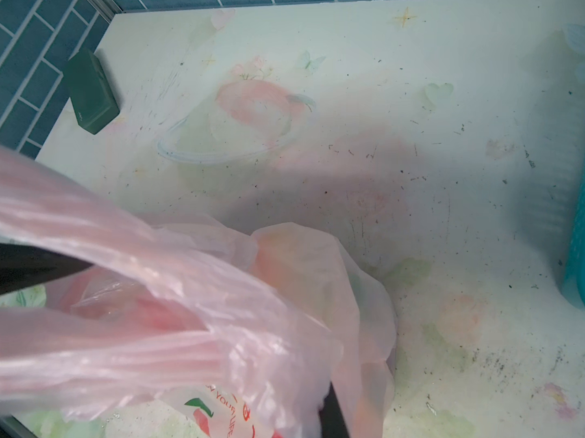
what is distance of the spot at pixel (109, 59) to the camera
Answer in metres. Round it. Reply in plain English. Relative to the camera, the spot at pixel (109, 59) sits at a depth of 0.63 m.
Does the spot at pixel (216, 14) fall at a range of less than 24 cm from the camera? No.
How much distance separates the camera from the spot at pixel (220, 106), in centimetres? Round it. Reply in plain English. Seen from the camera, the spot at pixel (220, 106) lies at a depth of 47 cm.
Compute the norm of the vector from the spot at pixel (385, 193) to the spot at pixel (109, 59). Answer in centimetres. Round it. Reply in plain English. The 3D distance between the spot at pixel (385, 193) and the spot at pixel (109, 59) comes to 65 cm.
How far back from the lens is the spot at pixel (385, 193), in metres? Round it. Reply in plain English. The camera sees the spot at pixel (385, 193) at a depth of 0.32 m.
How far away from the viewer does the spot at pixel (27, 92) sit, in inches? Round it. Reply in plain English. In camera coordinates, the spot at pixel (27, 92) has a depth of 25 in.
